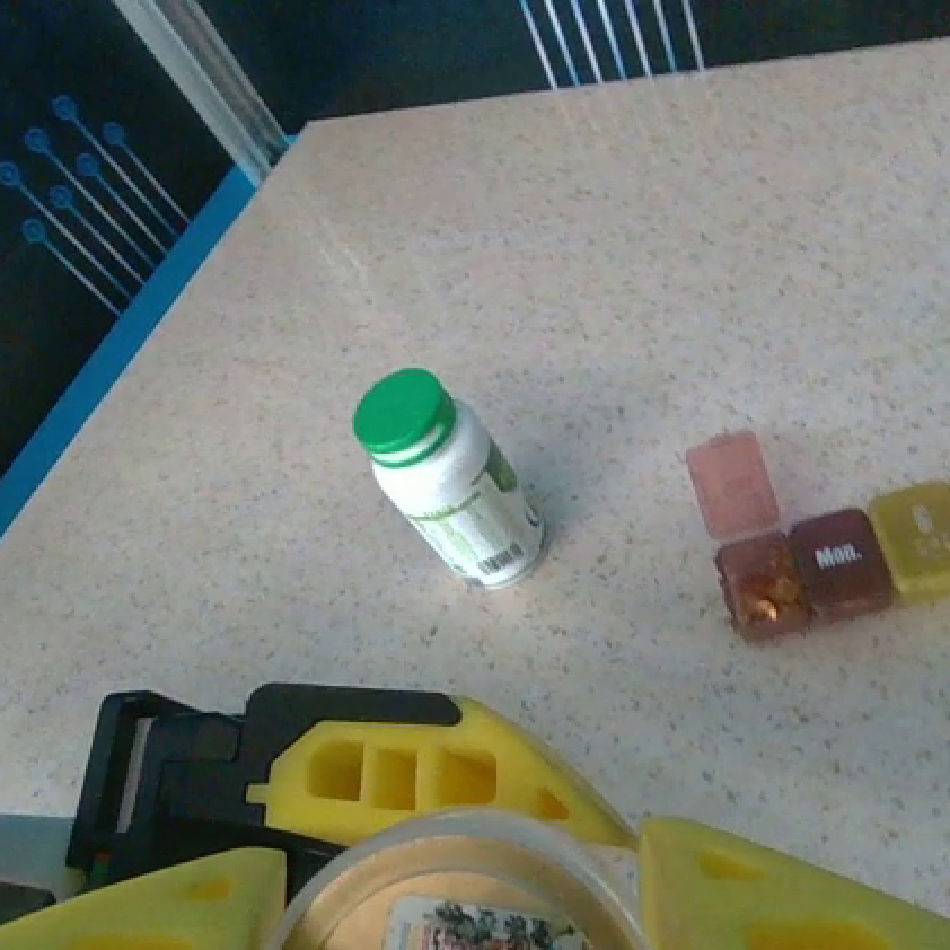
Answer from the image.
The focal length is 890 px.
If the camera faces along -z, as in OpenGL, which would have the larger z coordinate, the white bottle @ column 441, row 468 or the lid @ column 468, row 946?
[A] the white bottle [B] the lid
[B] the lid
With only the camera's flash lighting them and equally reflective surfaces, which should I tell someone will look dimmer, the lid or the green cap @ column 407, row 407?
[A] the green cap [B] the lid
[A] the green cap
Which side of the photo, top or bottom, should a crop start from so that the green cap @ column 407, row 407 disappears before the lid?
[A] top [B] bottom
[A] top
